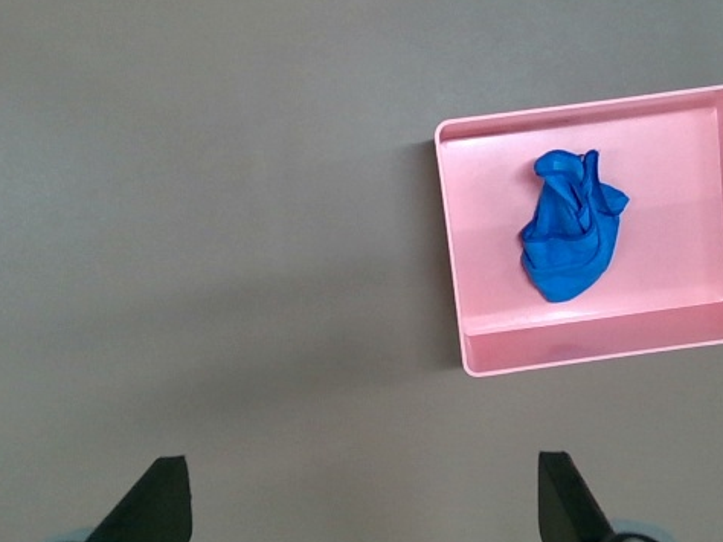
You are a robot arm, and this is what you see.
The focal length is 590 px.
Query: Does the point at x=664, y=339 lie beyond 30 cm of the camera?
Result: yes
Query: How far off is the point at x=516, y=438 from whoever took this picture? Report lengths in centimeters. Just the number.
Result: 67.3
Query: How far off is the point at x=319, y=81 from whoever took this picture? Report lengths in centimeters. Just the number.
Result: 61.3
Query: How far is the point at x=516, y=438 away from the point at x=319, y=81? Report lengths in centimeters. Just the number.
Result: 45.3
